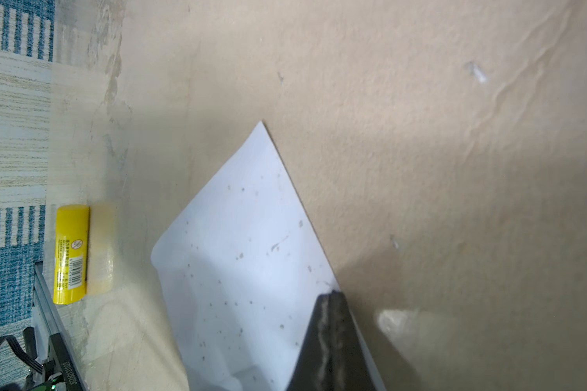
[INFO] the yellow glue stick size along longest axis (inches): 4.0
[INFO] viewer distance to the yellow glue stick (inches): 11.1
